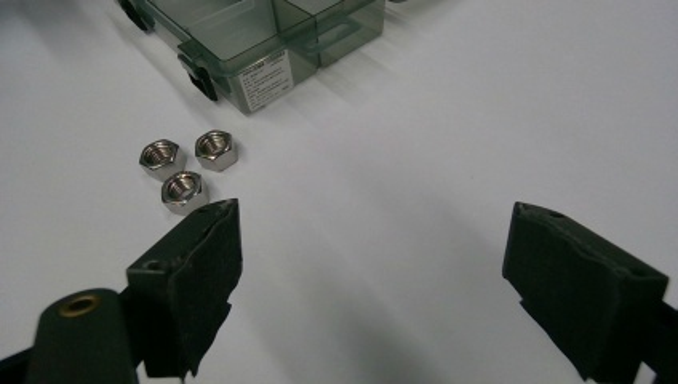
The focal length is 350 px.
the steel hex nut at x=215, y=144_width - 2 centimetres.
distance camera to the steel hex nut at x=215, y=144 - 20 centimetres.
